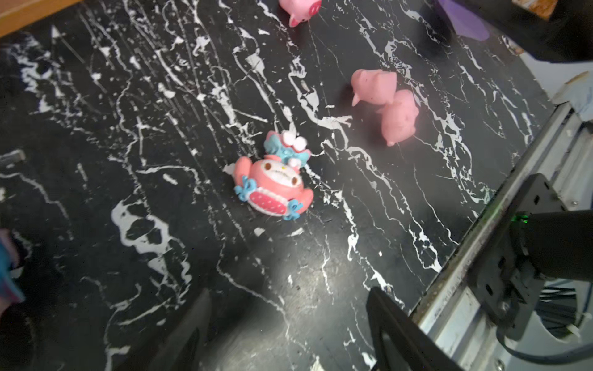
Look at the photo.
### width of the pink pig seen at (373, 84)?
3.9 cm

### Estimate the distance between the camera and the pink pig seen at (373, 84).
18.8 cm

